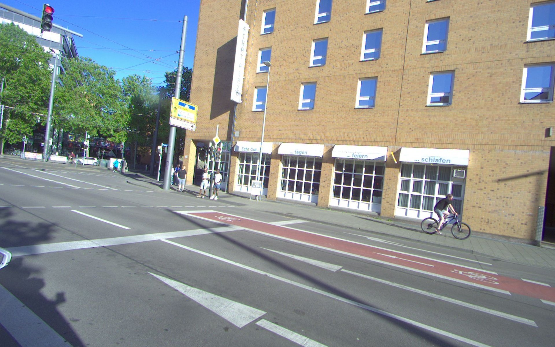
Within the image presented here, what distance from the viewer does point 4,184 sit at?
39.3 feet

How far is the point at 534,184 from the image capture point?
12795 millimetres

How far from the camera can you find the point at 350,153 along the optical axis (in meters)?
16.8

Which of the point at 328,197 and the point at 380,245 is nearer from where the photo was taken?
the point at 380,245

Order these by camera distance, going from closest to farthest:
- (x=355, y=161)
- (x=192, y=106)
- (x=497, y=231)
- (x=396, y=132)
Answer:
(x=497, y=231) < (x=396, y=132) < (x=355, y=161) < (x=192, y=106)

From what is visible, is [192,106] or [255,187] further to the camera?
[192,106]

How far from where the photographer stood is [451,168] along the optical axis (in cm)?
1482

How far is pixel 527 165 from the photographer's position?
42.5ft

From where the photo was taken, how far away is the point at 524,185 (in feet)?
42.6

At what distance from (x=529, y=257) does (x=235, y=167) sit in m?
17.3

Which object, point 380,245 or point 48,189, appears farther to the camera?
point 48,189

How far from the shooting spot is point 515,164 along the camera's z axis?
13173 mm

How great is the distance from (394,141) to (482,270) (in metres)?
9.69

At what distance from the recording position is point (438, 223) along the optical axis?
12150 mm

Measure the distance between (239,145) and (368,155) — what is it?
31.5 ft

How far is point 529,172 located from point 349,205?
8.47 metres

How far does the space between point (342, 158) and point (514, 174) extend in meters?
8.12

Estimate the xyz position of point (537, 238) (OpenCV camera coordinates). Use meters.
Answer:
(11.47, 2.43, 12.66)

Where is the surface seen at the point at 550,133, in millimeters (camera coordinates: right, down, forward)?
(12031, -2051, 12627)

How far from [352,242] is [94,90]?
60.9 meters

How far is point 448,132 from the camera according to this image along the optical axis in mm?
14624

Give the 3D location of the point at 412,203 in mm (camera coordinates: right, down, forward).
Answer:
(7330, 1169, 15665)

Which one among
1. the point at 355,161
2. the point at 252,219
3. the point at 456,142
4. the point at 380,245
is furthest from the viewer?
the point at 355,161
